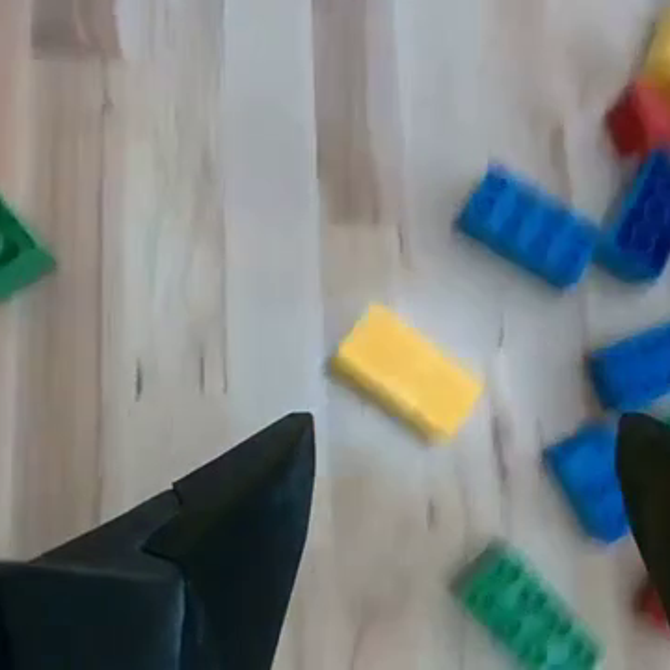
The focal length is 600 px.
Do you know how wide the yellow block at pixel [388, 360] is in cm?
3.3 cm or so.

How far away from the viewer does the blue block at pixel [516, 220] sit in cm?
The blue block at pixel [516, 220] sits about 28.5 cm away.

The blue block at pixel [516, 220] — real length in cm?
It's about 6.4 cm long.

